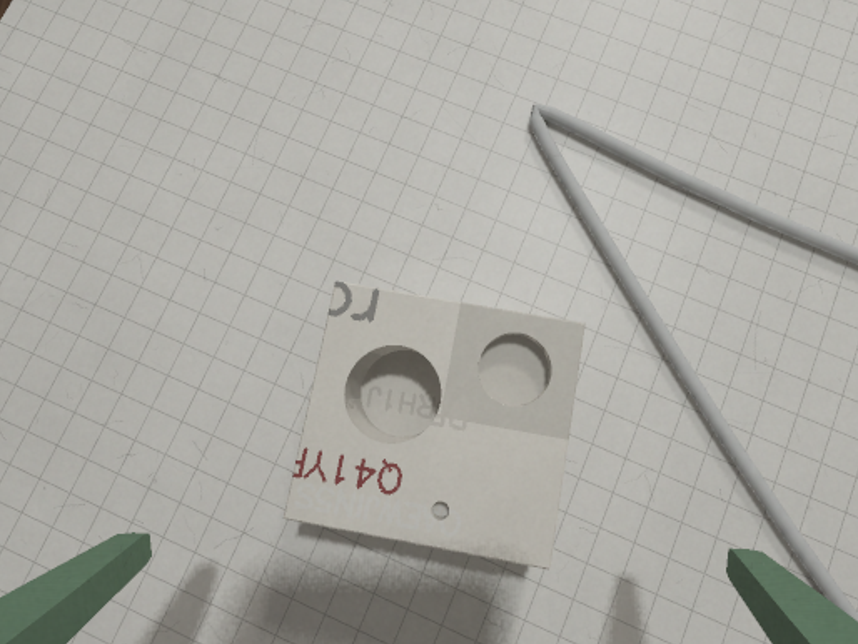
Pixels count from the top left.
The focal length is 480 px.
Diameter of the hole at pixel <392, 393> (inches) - 1 in
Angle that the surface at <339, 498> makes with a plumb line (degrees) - 90 degrees
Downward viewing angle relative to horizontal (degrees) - 80 degrees
